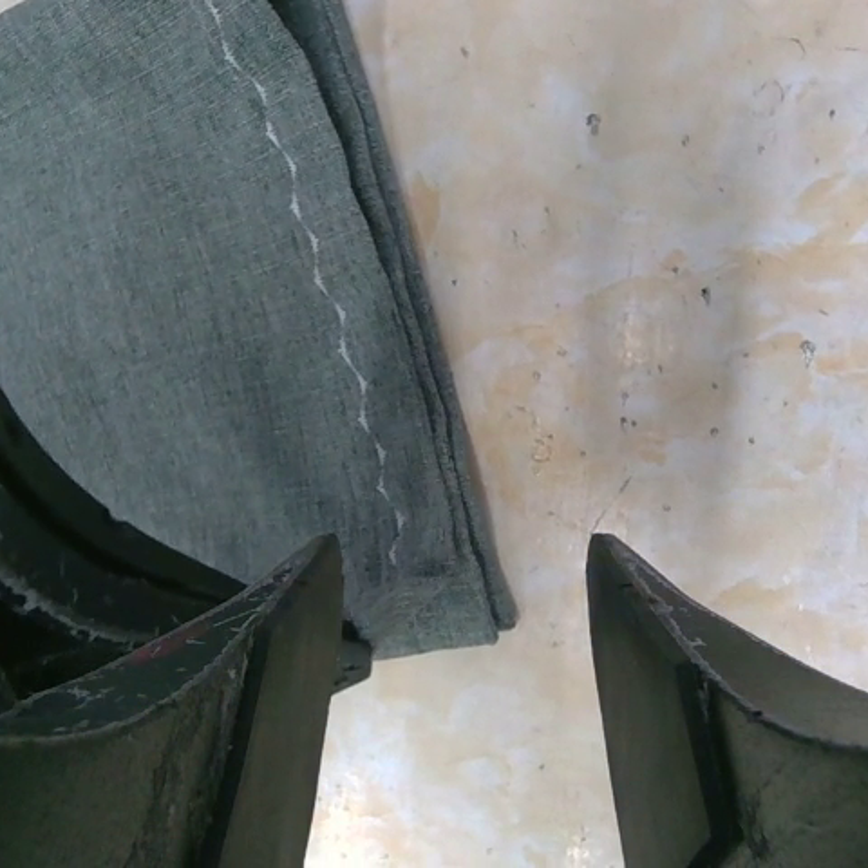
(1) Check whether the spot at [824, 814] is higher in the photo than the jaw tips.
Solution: no
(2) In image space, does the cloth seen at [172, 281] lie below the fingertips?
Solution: no
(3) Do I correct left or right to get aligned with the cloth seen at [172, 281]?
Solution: left
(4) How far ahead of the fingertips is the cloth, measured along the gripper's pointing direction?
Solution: 134 mm
